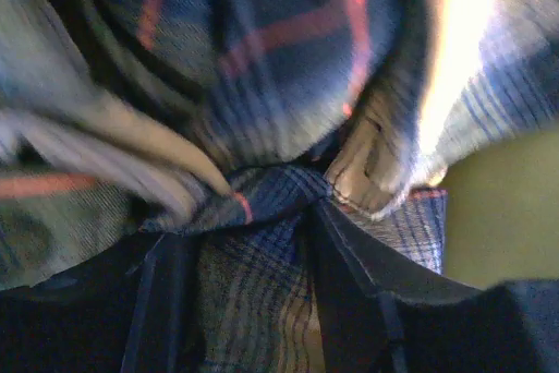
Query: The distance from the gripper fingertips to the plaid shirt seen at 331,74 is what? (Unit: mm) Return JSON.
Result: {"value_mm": 67}
